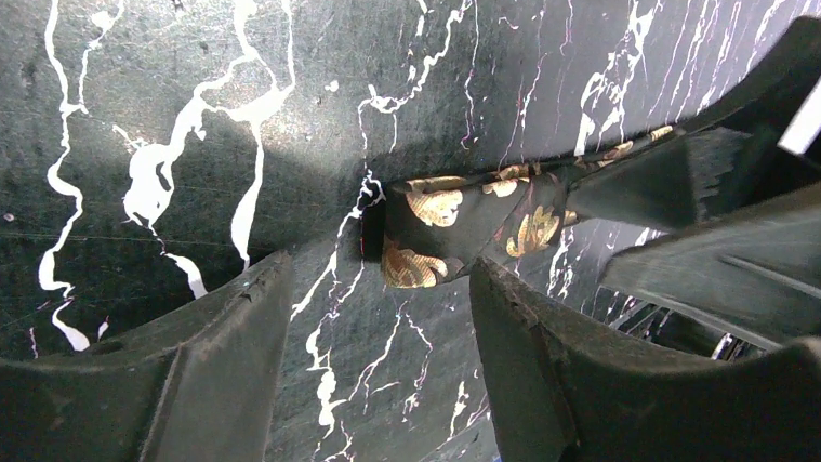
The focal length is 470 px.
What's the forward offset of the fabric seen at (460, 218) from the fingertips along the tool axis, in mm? about 18 mm
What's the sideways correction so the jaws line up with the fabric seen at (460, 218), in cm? right: 2.8 cm
